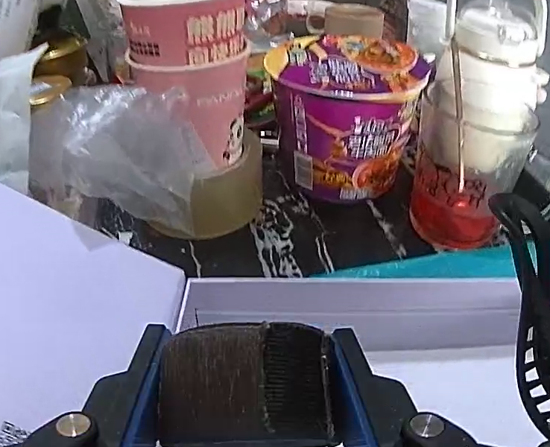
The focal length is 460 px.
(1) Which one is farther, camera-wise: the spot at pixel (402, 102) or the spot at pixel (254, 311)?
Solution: The spot at pixel (402, 102).
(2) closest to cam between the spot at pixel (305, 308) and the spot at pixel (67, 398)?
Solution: The spot at pixel (67, 398).
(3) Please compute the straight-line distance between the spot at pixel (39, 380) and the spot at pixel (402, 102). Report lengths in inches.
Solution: 11.3 in.
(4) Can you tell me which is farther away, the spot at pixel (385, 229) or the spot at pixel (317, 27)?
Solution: The spot at pixel (317, 27).
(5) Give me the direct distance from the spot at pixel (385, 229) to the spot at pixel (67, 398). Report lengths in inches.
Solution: 10.6 in.
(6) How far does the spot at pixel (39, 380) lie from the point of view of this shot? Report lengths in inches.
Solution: 5.5 in.
